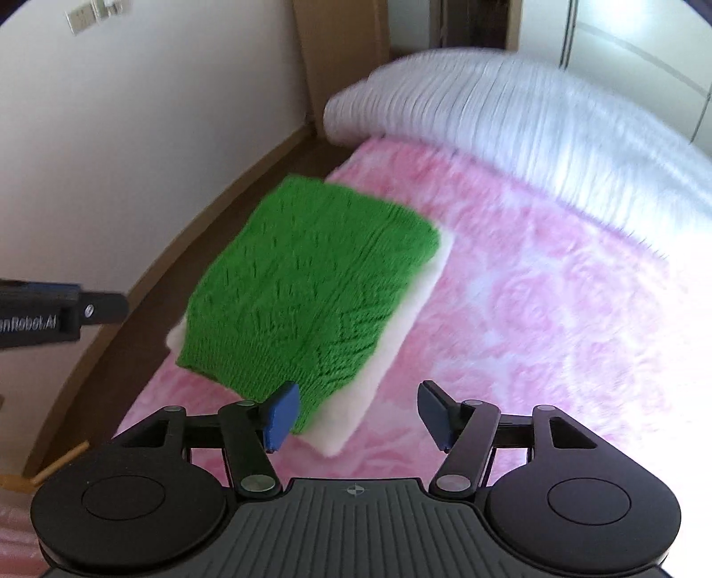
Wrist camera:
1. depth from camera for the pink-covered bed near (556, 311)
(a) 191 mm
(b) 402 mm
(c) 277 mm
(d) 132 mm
(b) 402 mm
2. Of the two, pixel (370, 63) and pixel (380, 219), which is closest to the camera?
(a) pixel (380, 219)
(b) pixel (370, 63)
(a) pixel (380, 219)
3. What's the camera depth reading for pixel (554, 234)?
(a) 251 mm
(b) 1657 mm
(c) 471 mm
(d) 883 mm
(c) 471 mm
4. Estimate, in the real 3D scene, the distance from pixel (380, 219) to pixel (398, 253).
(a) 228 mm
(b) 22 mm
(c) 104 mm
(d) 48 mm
(d) 48 mm
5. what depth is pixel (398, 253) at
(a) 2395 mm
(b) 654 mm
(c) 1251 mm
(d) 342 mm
(d) 342 mm
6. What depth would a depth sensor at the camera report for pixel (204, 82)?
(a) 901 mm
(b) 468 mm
(a) 901 mm
